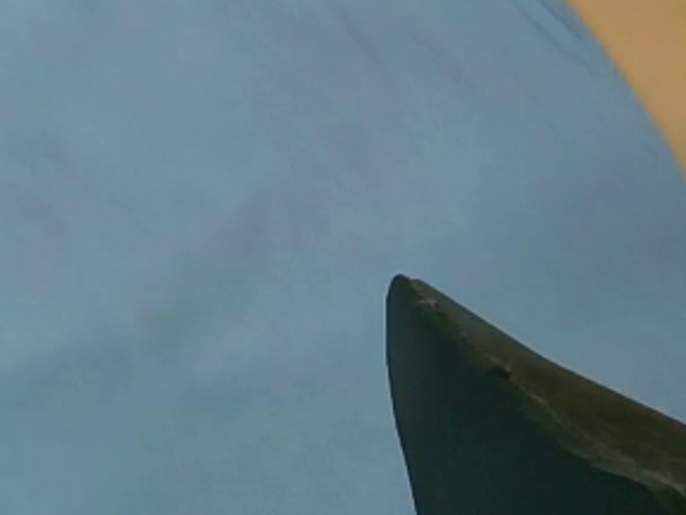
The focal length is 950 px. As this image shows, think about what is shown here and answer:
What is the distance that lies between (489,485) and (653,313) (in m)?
0.232

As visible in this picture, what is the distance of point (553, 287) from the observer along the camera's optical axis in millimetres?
326

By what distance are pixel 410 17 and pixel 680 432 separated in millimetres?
261

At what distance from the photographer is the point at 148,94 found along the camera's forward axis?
341 mm

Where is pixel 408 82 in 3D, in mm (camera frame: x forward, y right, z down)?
(333, 22, -61)

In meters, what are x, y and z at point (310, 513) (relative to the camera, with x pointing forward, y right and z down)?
(0.326, -0.012, 0.086)

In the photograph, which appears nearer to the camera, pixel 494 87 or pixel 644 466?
pixel 644 466

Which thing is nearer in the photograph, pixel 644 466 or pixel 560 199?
pixel 644 466

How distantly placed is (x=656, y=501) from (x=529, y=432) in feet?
0.075

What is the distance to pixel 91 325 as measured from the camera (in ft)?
1.099

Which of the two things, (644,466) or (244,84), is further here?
(244,84)

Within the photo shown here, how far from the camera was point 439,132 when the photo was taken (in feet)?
1.088

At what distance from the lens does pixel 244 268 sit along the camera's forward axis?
33.3 centimetres

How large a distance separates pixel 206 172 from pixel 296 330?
6.4 centimetres

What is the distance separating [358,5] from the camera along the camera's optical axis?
0.336m

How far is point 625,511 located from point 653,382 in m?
0.259

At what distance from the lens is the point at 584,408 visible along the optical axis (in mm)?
99

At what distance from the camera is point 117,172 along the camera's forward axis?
0.339 m

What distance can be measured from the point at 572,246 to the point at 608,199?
0.064 ft

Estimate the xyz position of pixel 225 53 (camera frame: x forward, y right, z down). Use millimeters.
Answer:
(340, -43, -75)

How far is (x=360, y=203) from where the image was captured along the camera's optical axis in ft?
1.089
